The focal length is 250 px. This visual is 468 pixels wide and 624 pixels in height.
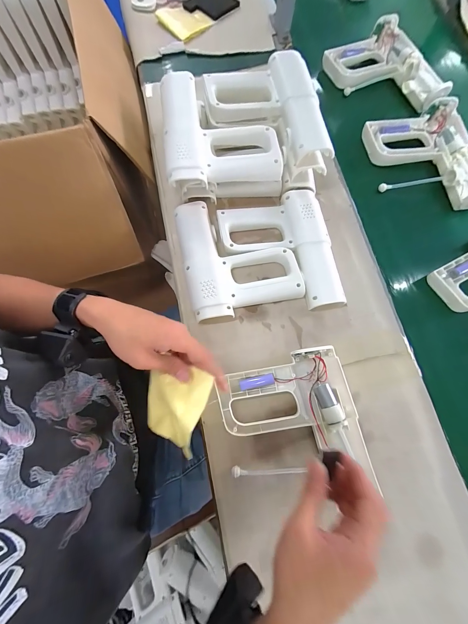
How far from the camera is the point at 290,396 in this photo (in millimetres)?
379

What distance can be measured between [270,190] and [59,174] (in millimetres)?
330

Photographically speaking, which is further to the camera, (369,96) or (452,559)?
(369,96)

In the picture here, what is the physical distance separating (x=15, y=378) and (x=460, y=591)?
0.59 metres

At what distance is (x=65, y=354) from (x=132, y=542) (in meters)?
0.28

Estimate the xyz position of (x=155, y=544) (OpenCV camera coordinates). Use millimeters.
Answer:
(-185, 549, 598)

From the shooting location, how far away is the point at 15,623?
0.18m

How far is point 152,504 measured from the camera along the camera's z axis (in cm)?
45.2

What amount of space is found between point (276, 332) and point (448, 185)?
0.43 meters

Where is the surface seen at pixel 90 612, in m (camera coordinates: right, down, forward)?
(-0.147, 0.306, 0.258)

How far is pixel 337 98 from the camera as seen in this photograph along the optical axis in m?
0.55

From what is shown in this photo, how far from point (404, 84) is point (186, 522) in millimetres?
1092

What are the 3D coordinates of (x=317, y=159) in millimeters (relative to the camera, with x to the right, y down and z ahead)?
(135, -245, 406)

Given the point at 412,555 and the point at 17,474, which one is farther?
the point at 412,555

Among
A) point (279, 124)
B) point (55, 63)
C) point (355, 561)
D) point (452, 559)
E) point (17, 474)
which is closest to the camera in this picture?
point (355, 561)

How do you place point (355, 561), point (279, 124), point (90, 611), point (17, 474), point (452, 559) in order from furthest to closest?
point (279, 124)
point (452, 559)
point (90, 611)
point (17, 474)
point (355, 561)

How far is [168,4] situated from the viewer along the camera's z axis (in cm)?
60.2

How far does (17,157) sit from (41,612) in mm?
487

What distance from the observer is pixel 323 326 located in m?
0.41

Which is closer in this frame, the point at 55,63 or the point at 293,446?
the point at 293,446

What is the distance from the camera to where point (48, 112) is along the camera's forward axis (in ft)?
1.66

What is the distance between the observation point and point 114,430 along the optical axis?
0.38 m

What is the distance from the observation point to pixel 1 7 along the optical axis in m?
0.45
